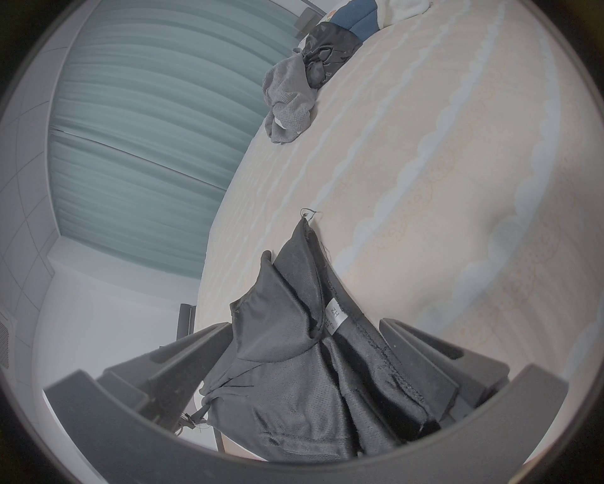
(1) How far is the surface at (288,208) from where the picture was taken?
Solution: 0.234 m
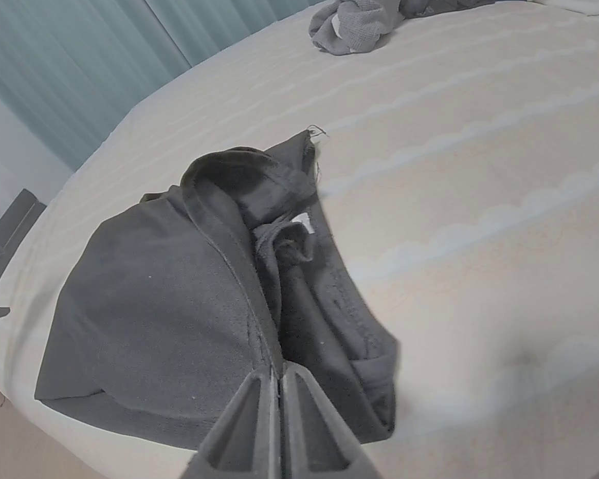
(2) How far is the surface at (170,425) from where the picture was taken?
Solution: 0.117 m
